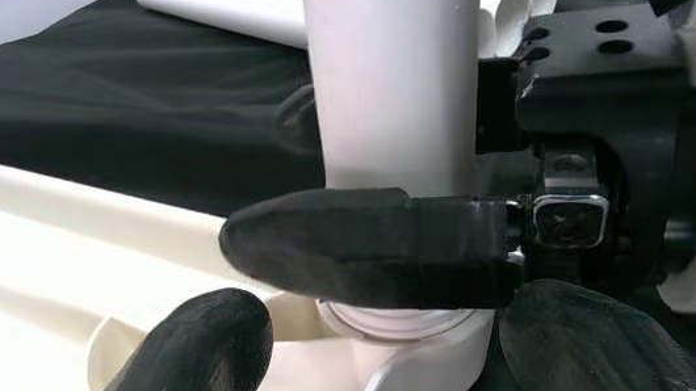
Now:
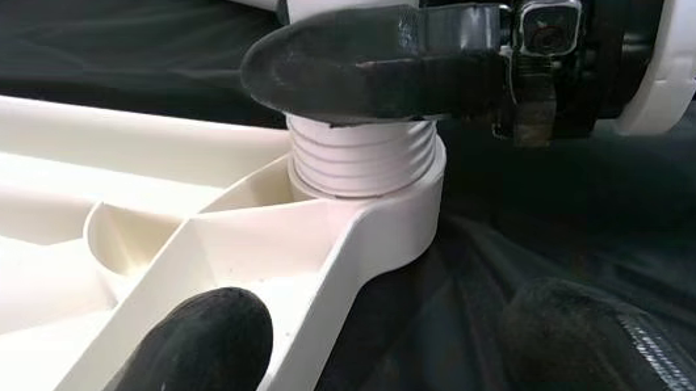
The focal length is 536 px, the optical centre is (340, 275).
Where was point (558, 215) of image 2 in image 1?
hidden
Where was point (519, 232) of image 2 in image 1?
hidden
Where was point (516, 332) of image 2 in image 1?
on the gripper
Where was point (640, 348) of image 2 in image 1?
on the gripper
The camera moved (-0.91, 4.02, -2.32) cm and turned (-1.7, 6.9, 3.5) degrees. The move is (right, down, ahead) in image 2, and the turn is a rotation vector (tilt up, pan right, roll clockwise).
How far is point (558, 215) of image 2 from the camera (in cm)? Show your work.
Match in image 1: hidden, so can't triangulate
Depth by eye ≈ 19.0 cm
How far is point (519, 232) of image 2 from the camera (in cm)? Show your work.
Match in image 1: hidden, so can't triangulate
Depth by eye ≈ 18.7 cm
